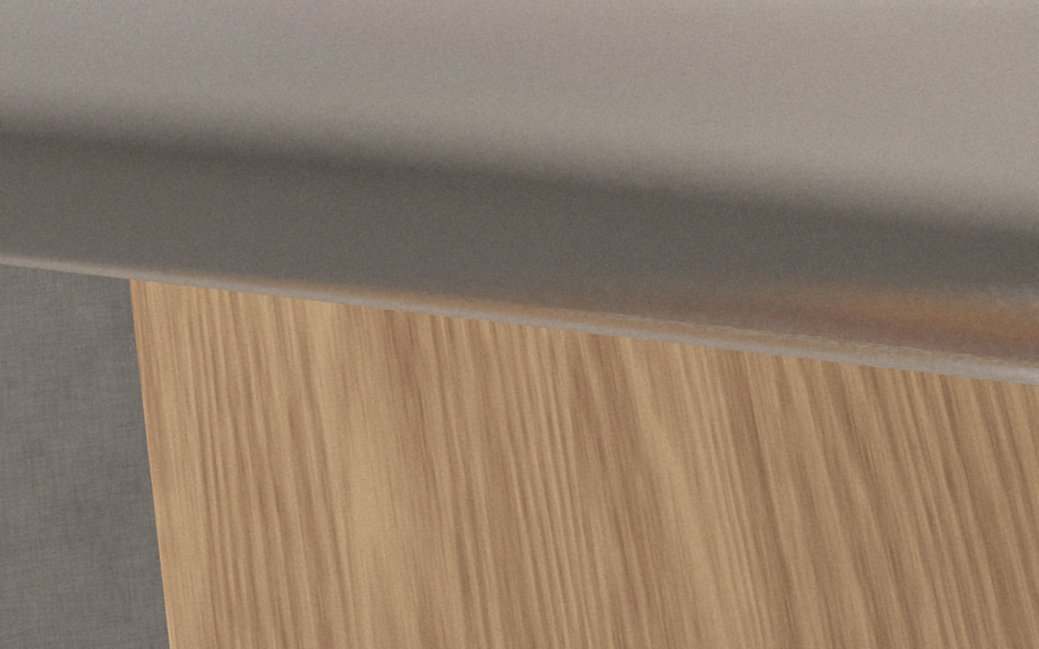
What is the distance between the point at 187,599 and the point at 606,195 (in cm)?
52.6

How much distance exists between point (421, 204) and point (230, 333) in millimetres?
533

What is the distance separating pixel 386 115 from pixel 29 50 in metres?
0.033

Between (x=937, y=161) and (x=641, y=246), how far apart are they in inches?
1.08

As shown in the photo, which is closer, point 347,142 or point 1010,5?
point 1010,5

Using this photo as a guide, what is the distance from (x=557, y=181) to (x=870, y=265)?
0.085 ft

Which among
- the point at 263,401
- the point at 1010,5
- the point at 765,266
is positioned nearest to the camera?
the point at 1010,5

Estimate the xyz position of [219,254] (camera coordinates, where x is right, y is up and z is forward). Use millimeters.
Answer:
(-27, 6, 210)

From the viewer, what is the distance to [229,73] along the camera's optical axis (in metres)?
0.191

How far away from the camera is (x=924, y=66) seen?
0.171 meters

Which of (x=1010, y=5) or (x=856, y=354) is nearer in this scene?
(x=1010, y=5)

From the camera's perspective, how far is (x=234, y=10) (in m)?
0.188

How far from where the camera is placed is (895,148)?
0.175 metres

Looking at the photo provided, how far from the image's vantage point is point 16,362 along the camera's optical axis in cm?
157.4

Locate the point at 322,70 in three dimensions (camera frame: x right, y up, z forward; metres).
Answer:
(-0.016, 0.021, 0.188)

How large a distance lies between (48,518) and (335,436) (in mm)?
871

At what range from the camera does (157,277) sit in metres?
0.229

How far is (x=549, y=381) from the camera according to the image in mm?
723

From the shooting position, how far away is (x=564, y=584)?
27.65 inches

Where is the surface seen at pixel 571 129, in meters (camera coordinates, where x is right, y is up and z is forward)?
(0.004, 0.015, 0.183)

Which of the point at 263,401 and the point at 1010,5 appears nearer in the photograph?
the point at 1010,5

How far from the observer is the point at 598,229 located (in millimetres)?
190

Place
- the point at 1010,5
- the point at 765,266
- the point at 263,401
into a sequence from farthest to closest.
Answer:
the point at 263,401, the point at 765,266, the point at 1010,5
